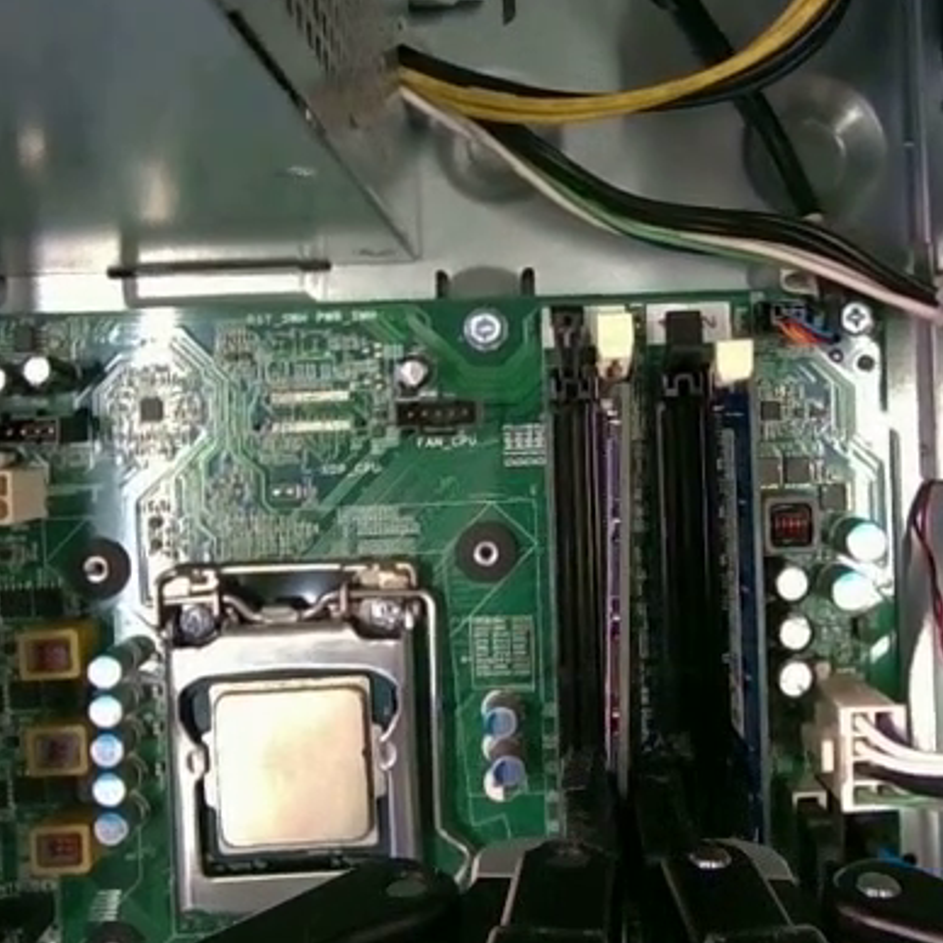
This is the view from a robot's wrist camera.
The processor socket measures three centimetres across.
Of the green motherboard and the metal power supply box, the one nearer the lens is the metal power supply box.
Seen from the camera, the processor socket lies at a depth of eighteen centimetres.
